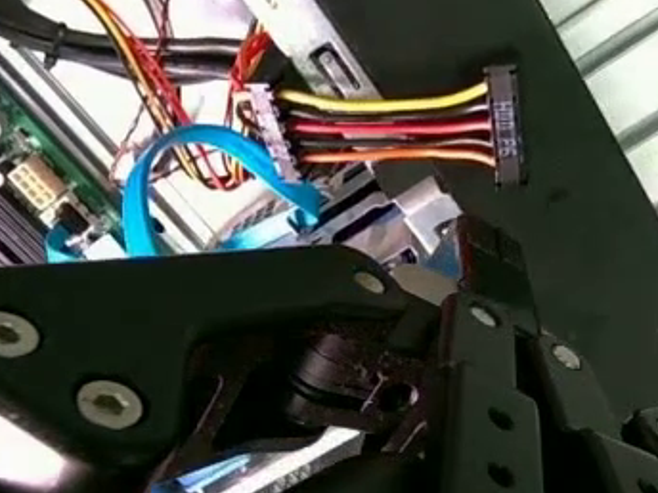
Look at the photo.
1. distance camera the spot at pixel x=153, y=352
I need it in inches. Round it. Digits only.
3
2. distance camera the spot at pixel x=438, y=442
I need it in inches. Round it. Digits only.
3
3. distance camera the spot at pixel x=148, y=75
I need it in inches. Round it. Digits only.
10
